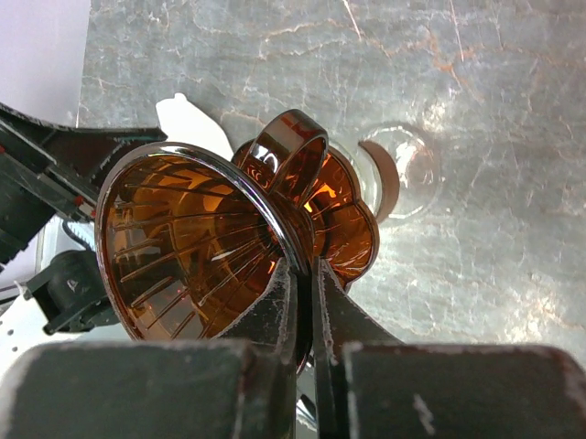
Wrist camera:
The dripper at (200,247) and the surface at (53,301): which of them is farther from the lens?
surface at (53,301)
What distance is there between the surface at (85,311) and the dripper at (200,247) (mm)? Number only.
304
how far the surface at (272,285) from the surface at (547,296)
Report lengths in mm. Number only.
271
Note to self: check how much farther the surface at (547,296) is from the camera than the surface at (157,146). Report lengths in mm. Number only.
152
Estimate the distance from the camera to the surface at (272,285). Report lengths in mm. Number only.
112
